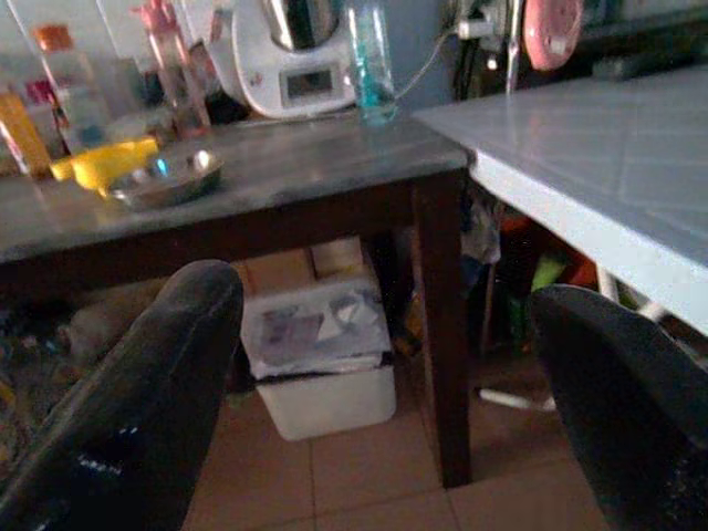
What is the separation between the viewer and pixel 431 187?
57.4 cm

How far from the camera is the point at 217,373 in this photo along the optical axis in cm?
8.5

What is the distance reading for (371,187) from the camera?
0.555 m

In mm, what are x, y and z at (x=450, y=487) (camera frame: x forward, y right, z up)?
(926, 195, -463)

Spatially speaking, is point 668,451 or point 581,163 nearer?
point 668,451

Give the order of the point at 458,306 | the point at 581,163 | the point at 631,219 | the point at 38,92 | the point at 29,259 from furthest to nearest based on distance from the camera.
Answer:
the point at 38,92 > the point at 458,306 > the point at 29,259 > the point at 581,163 > the point at 631,219

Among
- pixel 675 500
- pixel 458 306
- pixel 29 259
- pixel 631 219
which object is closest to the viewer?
pixel 675 500

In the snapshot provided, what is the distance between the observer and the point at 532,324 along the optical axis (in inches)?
3.99

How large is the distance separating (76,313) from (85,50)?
0.647 m

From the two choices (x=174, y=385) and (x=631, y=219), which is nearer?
(x=174, y=385)

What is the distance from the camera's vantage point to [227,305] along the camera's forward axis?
89 mm

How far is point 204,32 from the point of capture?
1049 millimetres

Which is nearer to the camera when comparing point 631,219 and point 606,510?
point 606,510

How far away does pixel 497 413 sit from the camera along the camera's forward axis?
106.4 centimetres

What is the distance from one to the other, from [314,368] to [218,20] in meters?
0.815

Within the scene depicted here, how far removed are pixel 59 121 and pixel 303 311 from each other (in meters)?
0.657

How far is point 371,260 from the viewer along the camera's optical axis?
1183 mm

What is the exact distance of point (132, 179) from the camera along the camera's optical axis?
2.028ft

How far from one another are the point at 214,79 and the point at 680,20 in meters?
0.952

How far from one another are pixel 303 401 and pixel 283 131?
0.587 metres

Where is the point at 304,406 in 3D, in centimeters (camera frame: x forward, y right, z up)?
(103.0, -11.8, -32.7)

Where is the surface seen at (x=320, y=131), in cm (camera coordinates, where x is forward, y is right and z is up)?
(79.0, -6.3, 23.3)

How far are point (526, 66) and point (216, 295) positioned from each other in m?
0.905
